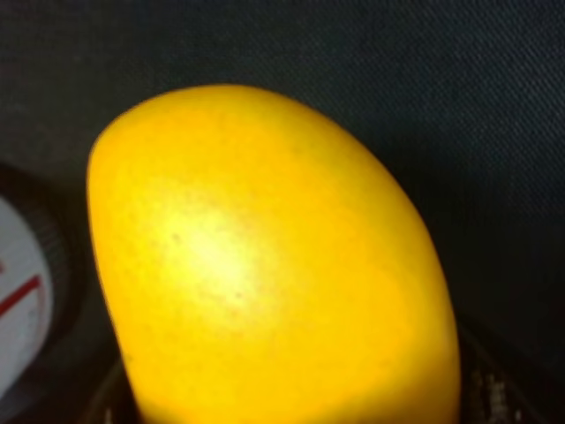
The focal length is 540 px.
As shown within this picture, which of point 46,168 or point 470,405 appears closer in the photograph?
point 470,405

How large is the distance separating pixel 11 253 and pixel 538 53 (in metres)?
0.19

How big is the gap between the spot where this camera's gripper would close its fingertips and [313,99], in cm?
11.0

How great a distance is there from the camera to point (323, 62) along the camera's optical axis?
20.1cm

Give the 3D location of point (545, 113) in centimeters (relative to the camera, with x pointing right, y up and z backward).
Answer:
(10.1, 3.8, -21.0)

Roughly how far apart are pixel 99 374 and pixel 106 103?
11.7cm

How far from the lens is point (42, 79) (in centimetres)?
19.2

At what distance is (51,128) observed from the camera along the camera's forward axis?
196 mm

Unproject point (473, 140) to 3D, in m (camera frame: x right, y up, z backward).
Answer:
(0.073, 0.028, -0.210)

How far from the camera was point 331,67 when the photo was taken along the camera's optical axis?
202 millimetres

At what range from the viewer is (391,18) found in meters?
0.20

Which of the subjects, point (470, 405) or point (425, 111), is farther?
point (425, 111)

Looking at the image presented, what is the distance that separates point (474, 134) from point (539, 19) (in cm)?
4.7

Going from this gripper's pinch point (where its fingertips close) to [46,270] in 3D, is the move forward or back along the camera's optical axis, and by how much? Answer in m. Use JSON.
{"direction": "forward", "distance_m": 0.054}

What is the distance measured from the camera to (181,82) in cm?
19.7

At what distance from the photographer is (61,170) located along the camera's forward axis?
198 mm

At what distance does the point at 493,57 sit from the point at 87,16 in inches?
5.83

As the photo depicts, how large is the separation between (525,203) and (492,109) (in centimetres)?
4.1

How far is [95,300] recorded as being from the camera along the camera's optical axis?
20.8 centimetres

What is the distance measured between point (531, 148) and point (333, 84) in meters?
0.08

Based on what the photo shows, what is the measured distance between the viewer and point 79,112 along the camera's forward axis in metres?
0.20

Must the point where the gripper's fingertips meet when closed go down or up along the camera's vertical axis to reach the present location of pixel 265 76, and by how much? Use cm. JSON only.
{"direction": "up", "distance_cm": 8.0}

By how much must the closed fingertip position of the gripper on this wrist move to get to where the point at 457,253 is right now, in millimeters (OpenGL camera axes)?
(67, 13, -98)

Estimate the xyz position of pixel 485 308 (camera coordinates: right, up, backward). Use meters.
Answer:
(0.083, -0.040, -0.224)
